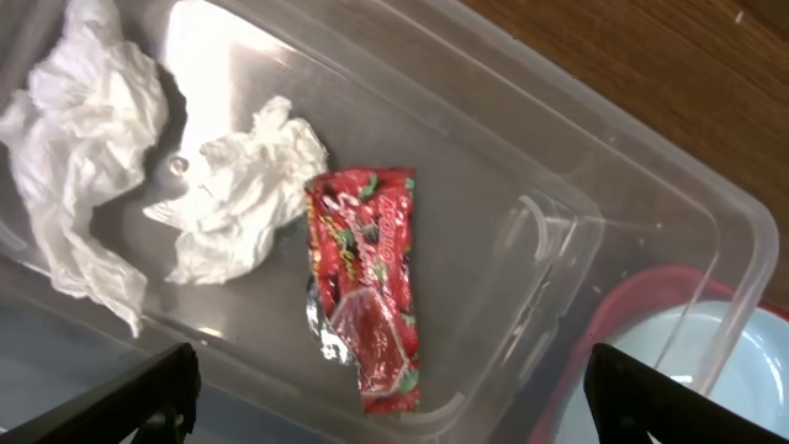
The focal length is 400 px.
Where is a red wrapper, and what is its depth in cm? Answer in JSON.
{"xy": [360, 199], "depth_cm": 20.0}
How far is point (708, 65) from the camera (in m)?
0.233
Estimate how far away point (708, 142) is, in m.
0.239
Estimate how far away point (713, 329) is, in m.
0.248
